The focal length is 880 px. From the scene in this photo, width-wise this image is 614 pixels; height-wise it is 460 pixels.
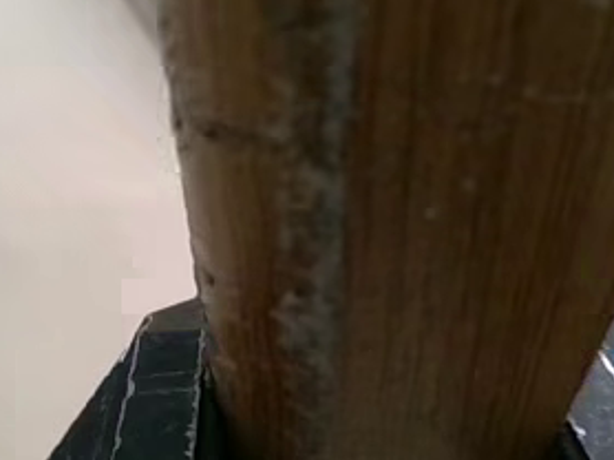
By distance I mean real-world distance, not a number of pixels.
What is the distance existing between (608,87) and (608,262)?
0.01 metres

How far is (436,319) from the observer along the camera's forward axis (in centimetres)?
6.1

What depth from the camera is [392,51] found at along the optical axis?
0.06 meters

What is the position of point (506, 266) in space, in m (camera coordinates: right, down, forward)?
(0.014, 0.003, 0.064)

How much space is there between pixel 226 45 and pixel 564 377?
0.03 m

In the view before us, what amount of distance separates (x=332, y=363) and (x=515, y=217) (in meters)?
0.02

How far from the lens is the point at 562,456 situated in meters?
0.07

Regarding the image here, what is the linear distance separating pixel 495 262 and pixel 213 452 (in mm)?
27

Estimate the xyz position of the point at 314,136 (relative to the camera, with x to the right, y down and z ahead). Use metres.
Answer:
(0.001, -0.006, 0.062)

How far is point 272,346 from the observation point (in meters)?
0.06

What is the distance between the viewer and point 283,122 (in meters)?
0.06

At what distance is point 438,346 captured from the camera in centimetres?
6.1

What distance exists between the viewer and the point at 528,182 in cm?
6.4

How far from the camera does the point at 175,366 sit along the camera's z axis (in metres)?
0.08

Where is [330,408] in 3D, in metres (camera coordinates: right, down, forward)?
(0.002, 0.013, 0.063)

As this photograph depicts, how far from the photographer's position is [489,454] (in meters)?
0.07
